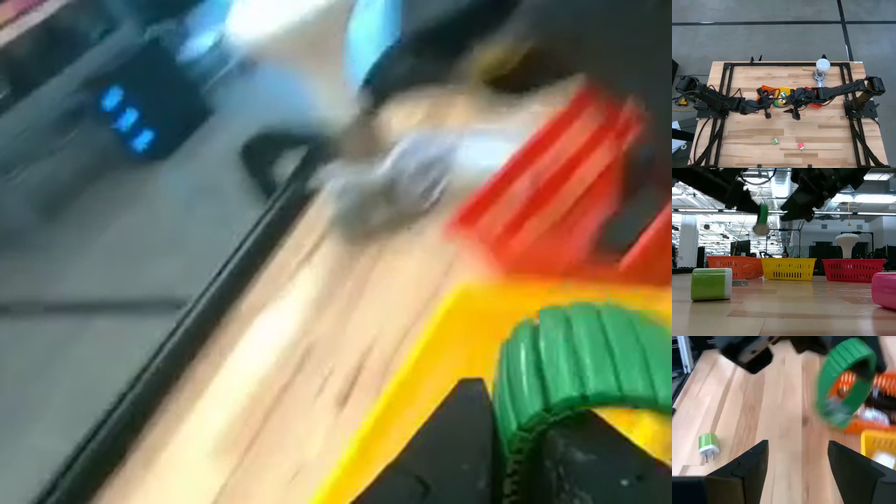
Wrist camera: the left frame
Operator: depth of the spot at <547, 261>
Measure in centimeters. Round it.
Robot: Somewhere near 31 centimeters.
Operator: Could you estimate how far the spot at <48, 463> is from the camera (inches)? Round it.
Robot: Looks like 83 inches.
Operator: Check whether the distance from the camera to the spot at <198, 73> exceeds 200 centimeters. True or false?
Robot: true
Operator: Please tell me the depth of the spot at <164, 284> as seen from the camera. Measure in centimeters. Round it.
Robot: Depth: 272 centimeters.
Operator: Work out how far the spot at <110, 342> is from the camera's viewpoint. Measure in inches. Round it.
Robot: Approximately 100 inches.
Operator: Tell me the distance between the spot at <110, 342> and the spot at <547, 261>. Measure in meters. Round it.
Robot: I'd say 2.42 meters.
